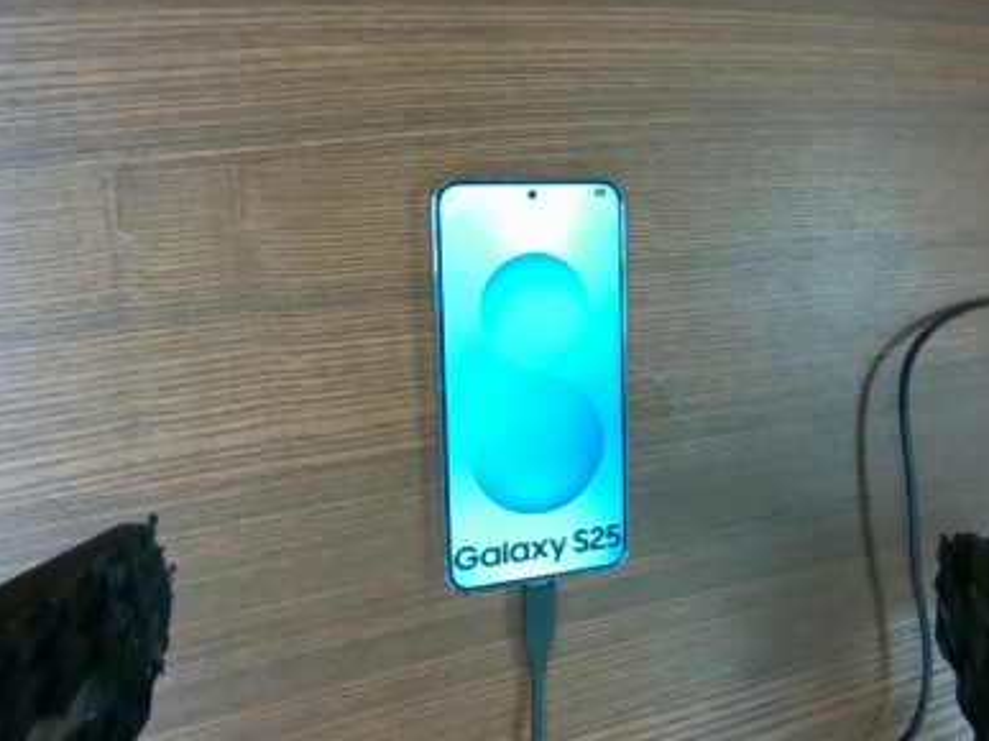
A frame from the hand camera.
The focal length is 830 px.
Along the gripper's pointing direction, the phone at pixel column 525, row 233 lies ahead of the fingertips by 20.2 cm.
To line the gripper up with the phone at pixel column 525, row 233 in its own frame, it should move 1.5 cm left and 4.2 cm down.
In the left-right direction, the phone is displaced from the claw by 1.5 cm left.
